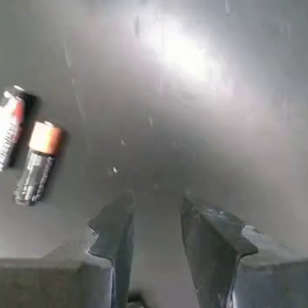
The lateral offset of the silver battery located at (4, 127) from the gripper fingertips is 0.08 m to the left.
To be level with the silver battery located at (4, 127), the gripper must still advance 0.06 m.
